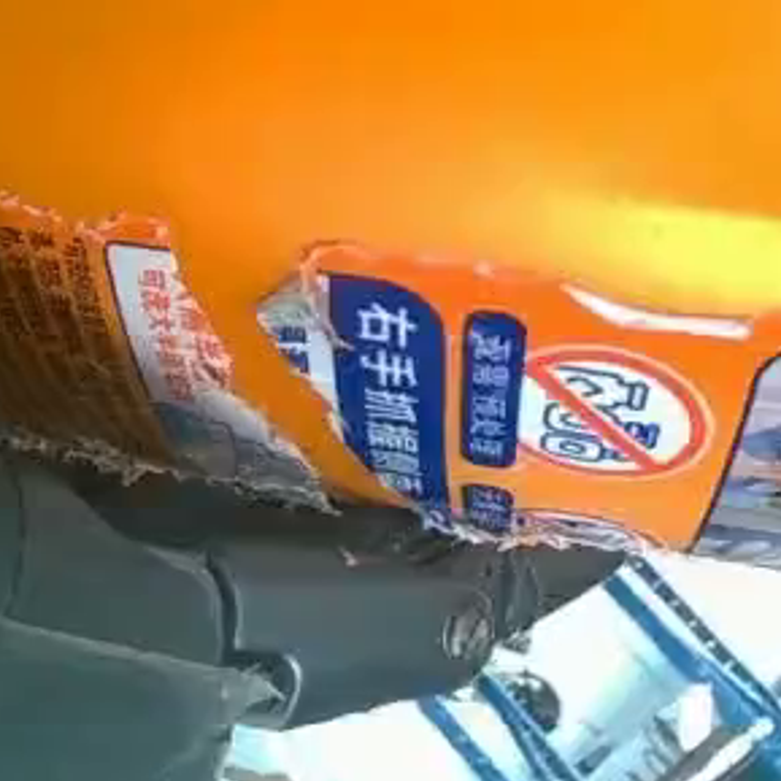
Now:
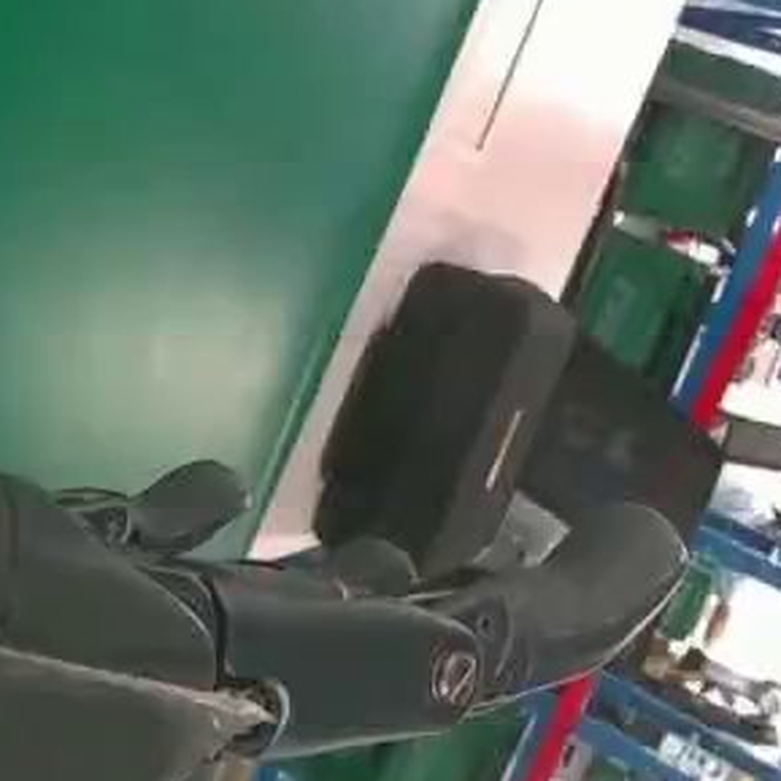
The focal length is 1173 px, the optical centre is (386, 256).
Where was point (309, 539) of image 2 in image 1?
hidden
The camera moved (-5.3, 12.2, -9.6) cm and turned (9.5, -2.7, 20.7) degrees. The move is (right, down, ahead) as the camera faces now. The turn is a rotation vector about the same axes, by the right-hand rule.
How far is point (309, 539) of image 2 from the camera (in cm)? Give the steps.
In image 1: hidden, so can't triangulate
Estimated depth ~ 97.2 cm
